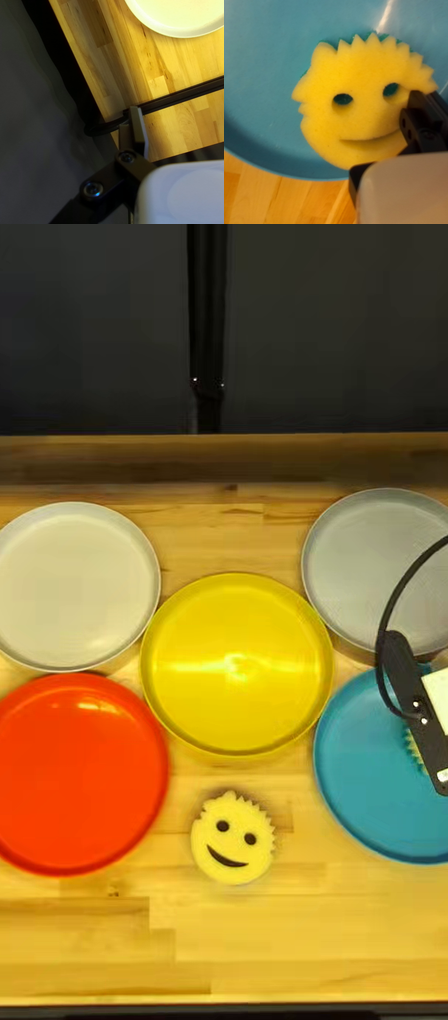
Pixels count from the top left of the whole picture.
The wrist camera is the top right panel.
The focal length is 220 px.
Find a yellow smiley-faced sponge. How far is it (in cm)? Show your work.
Location: (360, 79)
Opposite edges: (327, 161), (393, 37)
Span in the image = √((393 − 327)² + (161 − 37)²) = 140 px
Real span ≈ 9.8 cm
Depth = focal length × real span ÷ span in the image = 220 × 9.8 ÷ 140 = 15.4 cm
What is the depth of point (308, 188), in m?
0.236
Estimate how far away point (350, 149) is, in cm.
16.5
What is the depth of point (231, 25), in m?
0.155
